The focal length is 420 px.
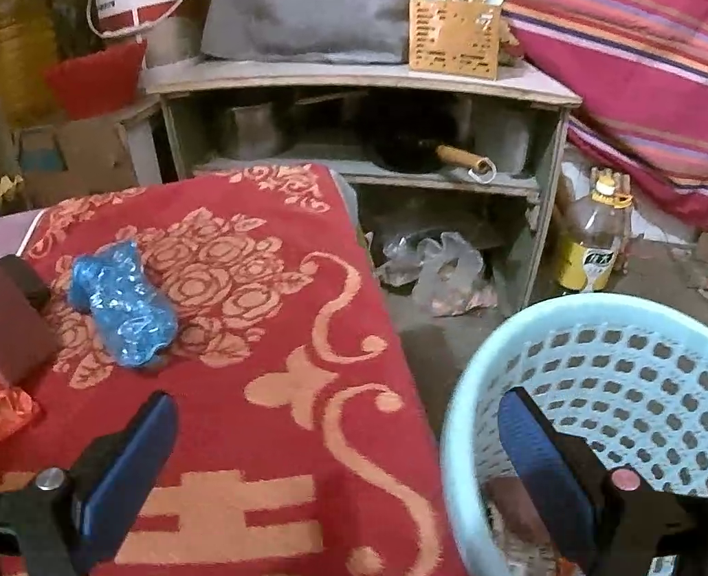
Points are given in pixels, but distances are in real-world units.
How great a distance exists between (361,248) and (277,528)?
22.8 cm

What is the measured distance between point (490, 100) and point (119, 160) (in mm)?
693

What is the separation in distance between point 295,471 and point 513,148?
706 millimetres

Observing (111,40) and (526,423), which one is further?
(111,40)

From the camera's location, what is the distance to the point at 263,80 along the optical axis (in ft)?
2.126

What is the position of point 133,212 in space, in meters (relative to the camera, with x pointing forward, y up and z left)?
(0.392, 0.076, 0.229)

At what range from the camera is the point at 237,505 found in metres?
0.175

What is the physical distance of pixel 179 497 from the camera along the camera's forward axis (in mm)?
175

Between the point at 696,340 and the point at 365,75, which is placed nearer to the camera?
the point at 696,340

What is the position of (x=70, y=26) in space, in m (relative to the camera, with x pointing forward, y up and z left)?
(0.758, 0.675, 0.733)

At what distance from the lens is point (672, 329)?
9.58 inches

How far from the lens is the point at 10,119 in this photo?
62.1 centimetres

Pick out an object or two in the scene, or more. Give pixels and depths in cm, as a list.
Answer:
- light blue basket (678, 329): 24.0 cm

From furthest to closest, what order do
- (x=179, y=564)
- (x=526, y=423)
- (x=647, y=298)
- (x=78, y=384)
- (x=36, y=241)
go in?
1. (x=647, y=298)
2. (x=36, y=241)
3. (x=78, y=384)
4. (x=179, y=564)
5. (x=526, y=423)

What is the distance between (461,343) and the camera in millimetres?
915

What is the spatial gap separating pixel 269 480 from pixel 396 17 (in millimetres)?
725

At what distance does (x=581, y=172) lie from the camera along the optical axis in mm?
1074

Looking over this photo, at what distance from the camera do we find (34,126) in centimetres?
65.1
